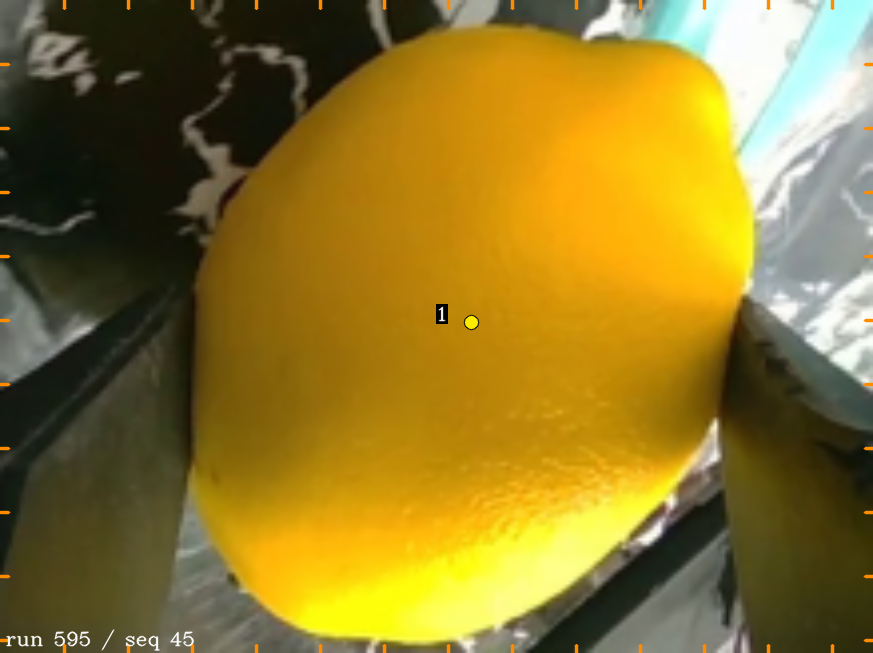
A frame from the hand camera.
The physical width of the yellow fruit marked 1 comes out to 61 mm.
